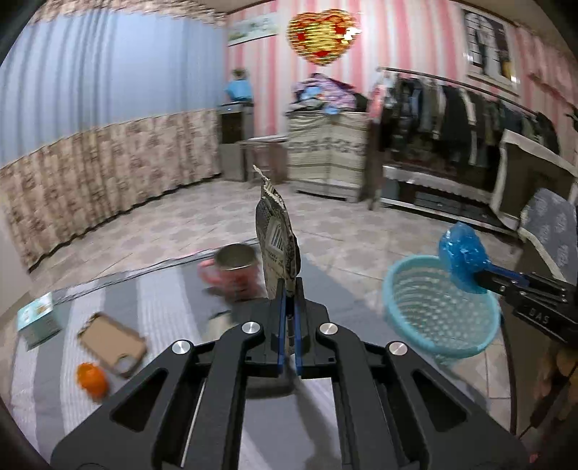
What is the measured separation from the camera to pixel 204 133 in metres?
2.54

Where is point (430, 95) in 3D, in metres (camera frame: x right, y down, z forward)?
(1.157, -1.103, 1.317)

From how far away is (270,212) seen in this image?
12.4 centimetres

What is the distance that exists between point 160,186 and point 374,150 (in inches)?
93.18

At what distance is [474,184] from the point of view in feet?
4.98

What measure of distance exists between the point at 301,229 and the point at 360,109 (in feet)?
4.25

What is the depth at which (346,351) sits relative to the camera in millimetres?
60

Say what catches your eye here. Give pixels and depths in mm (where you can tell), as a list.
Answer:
- turquoise mesh wastebasket [439,347]
- striped worktop [152,304]: 315 mm
- small teal box [36,318]
- brown phone case [112,342]: 227 mm
- pink mug [235,273]: 314 mm

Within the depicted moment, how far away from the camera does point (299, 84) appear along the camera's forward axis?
1.88 metres

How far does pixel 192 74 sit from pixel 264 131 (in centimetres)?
124.0

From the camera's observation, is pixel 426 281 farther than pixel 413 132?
No

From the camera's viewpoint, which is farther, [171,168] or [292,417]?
[171,168]

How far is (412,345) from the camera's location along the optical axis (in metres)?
0.25

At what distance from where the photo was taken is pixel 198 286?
1.200ft

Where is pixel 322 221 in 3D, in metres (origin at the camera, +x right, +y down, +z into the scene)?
(0.259, -0.069, 1.725)

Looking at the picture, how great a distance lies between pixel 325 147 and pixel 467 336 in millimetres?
1914

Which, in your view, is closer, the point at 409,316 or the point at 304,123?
the point at 409,316

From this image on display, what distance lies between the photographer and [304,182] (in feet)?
7.26
